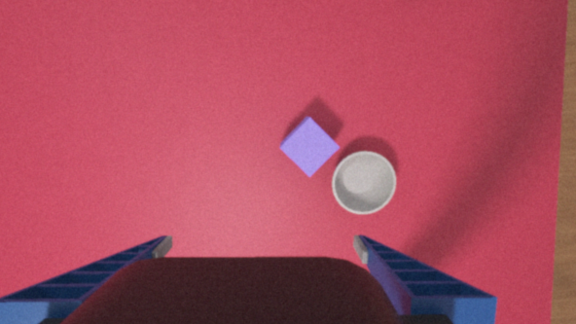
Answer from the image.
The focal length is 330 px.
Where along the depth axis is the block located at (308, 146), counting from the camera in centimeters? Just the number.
39.8

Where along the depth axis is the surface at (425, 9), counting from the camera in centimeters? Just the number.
42.4

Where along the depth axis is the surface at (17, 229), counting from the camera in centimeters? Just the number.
46.2

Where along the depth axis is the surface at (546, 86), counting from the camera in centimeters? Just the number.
44.2

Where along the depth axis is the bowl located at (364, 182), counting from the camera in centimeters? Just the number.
45.5

